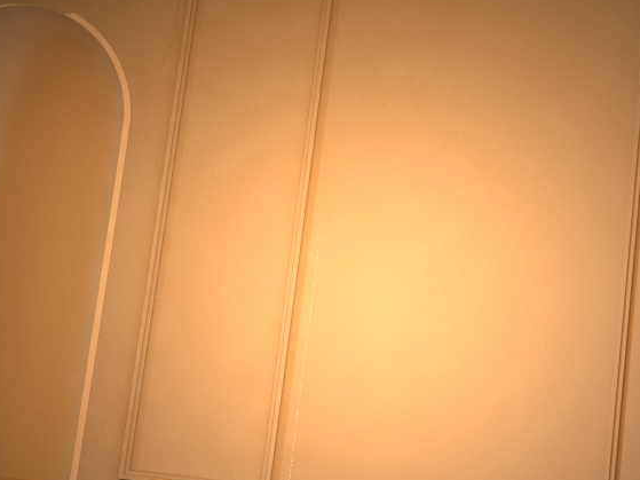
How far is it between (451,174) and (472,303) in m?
0.62

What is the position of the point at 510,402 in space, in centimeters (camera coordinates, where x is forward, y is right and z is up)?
(440, 84, -72)

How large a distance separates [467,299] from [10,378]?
233 cm

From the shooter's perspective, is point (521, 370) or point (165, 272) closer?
point (521, 370)

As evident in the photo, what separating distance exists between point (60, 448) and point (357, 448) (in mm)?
1474

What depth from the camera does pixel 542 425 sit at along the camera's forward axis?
4310mm

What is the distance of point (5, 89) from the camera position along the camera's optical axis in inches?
209

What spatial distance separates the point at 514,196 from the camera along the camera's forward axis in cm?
461

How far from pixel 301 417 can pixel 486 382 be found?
0.88 m

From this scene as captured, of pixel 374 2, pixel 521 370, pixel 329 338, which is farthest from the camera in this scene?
pixel 374 2

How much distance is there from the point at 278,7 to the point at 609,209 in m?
1.93

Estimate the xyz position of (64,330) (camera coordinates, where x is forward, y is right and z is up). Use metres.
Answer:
(5.11, -1.27, -0.45)

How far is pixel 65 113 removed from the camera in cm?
537

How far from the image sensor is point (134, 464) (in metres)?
4.71

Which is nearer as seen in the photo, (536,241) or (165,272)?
(536,241)

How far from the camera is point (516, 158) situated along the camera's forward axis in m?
4.65

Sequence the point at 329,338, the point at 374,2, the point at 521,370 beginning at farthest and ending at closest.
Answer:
the point at 374,2, the point at 329,338, the point at 521,370

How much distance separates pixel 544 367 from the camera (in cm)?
437

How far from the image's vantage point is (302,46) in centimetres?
508

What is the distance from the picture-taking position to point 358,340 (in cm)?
472

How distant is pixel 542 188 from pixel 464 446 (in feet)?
3.96

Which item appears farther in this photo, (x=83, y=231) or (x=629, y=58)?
(x=83, y=231)

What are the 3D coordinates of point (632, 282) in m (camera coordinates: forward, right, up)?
(4.24, 1.32, -0.18)
